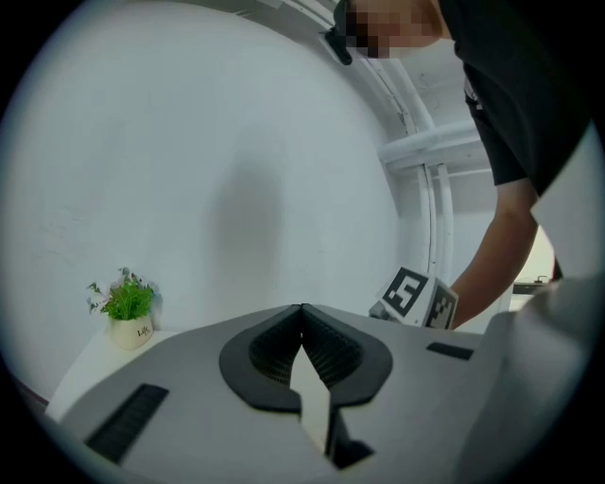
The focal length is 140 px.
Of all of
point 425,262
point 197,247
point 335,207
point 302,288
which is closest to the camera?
point 197,247

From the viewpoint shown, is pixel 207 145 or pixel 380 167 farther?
pixel 380 167

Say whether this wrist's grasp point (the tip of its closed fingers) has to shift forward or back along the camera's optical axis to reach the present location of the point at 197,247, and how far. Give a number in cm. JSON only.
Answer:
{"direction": "forward", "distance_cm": 25.7}

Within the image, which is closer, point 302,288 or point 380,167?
point 302,288

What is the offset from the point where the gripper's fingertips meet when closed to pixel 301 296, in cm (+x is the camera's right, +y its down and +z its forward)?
(-0.8, 18.8, 47.6)

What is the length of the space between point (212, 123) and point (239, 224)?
384 millimetres

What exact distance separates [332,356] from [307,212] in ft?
1.895

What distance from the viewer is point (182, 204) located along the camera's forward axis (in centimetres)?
34.1

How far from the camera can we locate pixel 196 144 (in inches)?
13.65

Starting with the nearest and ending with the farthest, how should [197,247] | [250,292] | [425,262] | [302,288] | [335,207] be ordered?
1. [197,247]
2. [250,292]
3. [302,288]
4. [335,207]
5. [425,262]

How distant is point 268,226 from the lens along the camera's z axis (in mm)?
509

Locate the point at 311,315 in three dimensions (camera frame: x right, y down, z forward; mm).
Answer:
(7, 53, 94)

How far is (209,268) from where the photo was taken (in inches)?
15.18

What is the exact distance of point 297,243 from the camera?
0.580 metres

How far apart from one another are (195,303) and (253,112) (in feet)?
2.403

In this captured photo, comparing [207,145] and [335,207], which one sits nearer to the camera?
[207,145]

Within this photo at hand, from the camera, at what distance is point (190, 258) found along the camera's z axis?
1.163 ft

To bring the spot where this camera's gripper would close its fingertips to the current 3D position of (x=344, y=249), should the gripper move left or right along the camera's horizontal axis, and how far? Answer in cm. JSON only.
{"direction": "right", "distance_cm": 23.3}

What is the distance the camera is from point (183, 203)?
0.342 m

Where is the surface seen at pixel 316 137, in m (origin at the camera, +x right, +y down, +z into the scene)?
(0.080, -0.540, 0.653)

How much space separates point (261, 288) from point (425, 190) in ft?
4.981

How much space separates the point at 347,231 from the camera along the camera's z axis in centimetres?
78.6

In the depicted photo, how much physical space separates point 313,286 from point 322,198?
0.418 m

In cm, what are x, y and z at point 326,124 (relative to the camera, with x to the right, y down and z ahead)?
(15.3, -69.2, 70.6)

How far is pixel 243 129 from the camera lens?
0.436 metres

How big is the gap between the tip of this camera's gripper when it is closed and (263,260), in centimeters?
40.8

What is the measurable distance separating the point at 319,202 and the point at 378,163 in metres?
0.941
